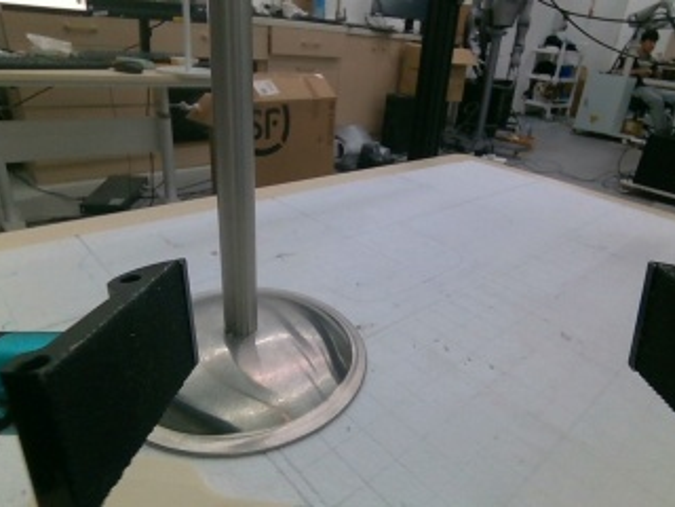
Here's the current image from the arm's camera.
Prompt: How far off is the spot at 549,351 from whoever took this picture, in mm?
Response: 297 mm

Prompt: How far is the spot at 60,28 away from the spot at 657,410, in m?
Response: 2.228 m

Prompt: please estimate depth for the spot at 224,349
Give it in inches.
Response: 10.7 in

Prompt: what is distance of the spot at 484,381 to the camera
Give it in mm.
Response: 268 mm

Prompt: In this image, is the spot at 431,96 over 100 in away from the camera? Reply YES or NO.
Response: NO

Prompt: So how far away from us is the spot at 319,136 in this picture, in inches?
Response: 87.6 in

